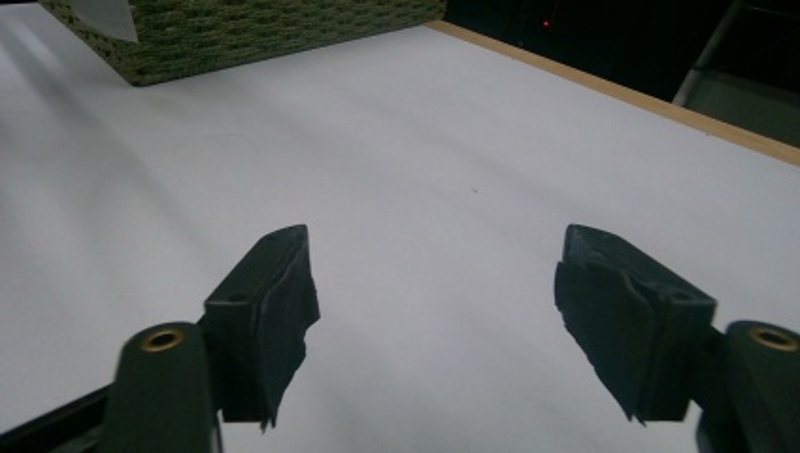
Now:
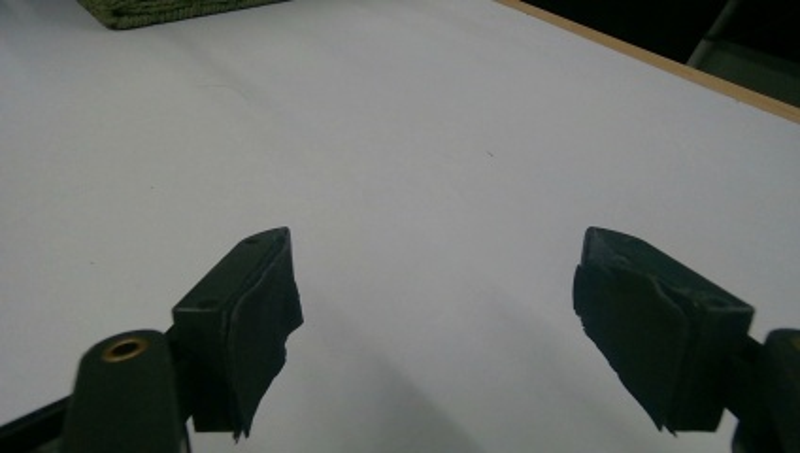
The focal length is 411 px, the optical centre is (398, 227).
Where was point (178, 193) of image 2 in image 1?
[194, 233]
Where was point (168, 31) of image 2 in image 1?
[185, 85]
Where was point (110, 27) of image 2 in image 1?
[134, 84]
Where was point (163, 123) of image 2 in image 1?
[180, 170]
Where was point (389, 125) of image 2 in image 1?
[384, 167]
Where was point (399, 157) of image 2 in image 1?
[392, 196]
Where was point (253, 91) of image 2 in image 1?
[261, 139]
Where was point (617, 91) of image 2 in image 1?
[596, 129]
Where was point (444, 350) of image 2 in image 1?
[430, 371]
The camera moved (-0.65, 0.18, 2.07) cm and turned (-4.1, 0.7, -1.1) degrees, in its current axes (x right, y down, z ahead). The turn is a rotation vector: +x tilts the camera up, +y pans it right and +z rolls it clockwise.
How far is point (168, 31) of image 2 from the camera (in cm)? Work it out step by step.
In image 1: (185, 85)
Lens distortion: small
With the camera's turn undone = (185, 85) rotated by (4.1, -0.7, 1.1) degrees = (176, 46)
Disparity in y = 46 - 31 = 15 px
Pixels from centre = 46 - 227 = -181 px
Depth = (focal length * move down - pixels from centre * move ahead) / disparity = (411 * 0.18 - (-181) * 2.07) / 15 = (73.98 - (-374.67)) / 15 = 448.65 / 15 = 29.9 cm
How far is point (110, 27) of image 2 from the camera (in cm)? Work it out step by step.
In image 1: (134, 84)
Lens distortion: small
With the camera's turn undone = (134, 84) rotated by (4.1, -0.7, 1.1) degrees = (122, 43)
Disparity in y = 43 - 27 = 16 px
Pixels from centre = 43 - 227 = -184 px
Depth = (focal length * move down - pixels from centre * move ahead) / disparity = (411 * 0.18 - (-184) * 2.07) / 16 = (73.98 - (-380.88)) / 16 = 454.86 / 16 = 28.4 cm
